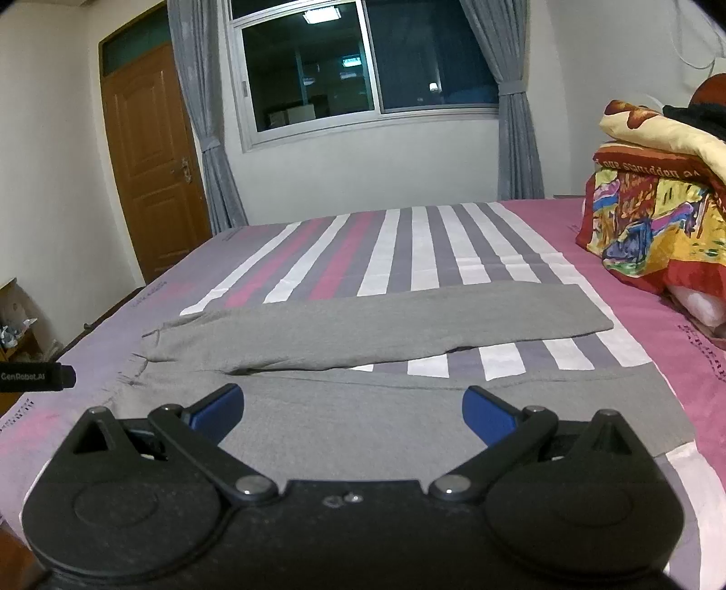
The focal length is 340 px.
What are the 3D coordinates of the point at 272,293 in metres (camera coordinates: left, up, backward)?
(0.192, 0.033, -0.738)

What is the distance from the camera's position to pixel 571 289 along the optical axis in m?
0.553

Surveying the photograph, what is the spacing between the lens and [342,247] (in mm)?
976

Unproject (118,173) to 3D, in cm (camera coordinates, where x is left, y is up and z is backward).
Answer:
(192.1, 108.3, -202.2)

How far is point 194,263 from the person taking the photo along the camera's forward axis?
1.079m

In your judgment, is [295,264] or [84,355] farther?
[295,264]

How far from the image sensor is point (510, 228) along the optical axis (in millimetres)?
926

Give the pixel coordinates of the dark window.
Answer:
(363, 64)

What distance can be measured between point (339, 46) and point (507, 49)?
1.033 m

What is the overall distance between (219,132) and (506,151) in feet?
5.873

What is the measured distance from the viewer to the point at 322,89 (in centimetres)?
179.5

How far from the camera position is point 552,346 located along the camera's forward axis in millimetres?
430

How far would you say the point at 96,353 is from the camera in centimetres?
59.6

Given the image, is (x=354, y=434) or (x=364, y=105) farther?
(x=364, y=105)

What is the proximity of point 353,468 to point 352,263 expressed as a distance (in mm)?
589

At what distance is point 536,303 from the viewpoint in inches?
20.92

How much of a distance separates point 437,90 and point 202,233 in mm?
1870

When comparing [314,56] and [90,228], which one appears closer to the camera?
[314,56]
